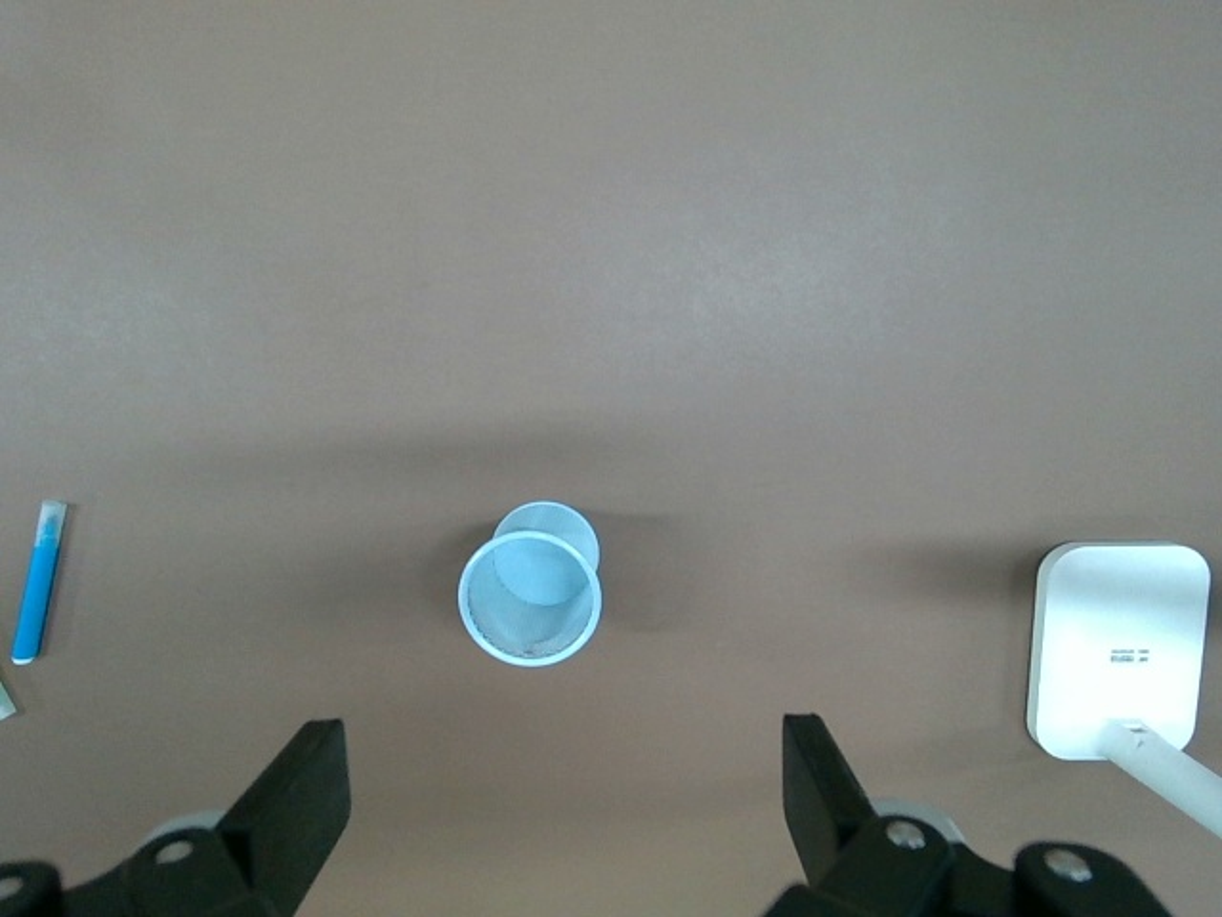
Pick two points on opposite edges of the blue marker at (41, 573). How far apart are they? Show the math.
Actual span ≈ 13.3 cm
Endpoints: (23, 663), (57, 500)
Span in pixels = √((57 - 23)² + (663 - 500)²) = 167 px
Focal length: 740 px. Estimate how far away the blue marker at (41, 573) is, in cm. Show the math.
Depth = focal length · actual span / span in pixels = 740 · 13.3 / 167 = 58.9 cm
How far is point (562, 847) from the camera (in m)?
0.598
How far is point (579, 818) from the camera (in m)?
0.594
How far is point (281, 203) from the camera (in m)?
0.524
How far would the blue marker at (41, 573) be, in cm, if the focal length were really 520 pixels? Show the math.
Depth = focal length · actual span / span in pixels = 520 · 13.3 / 167 = 41.4 cm
